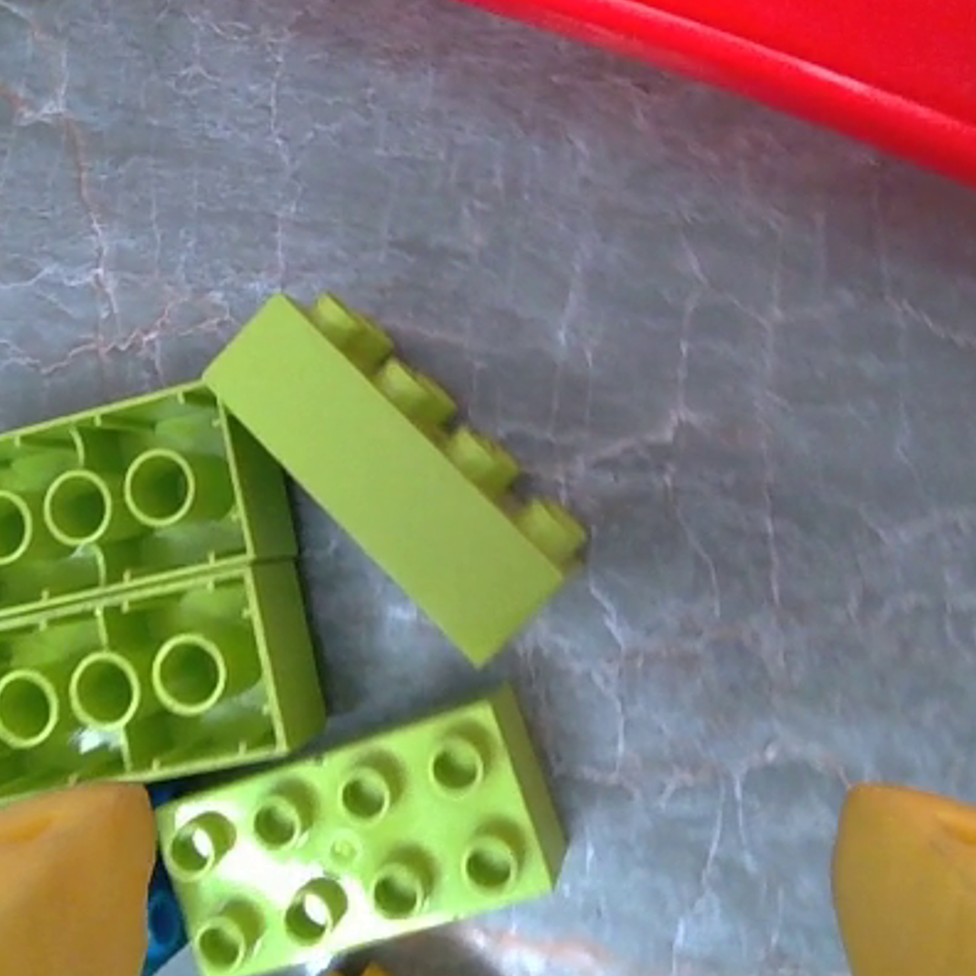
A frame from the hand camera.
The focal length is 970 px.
(1) In the camera view, which horizontal direction from the gripper is the lime-green studded plastic brick seen at column 420, row 826 in?
Solution: Left
(2) Is the gripper situated to the left of the lime green brick seen at column 173, row 679? Yes or no?
Solution: No
(3) With respect to the image's vertical axis, is the lime-green studded plastic brick seen at column 420, row 826 displaced down or up from the lime green brick seen at column 173, row 679?
Solution: Down
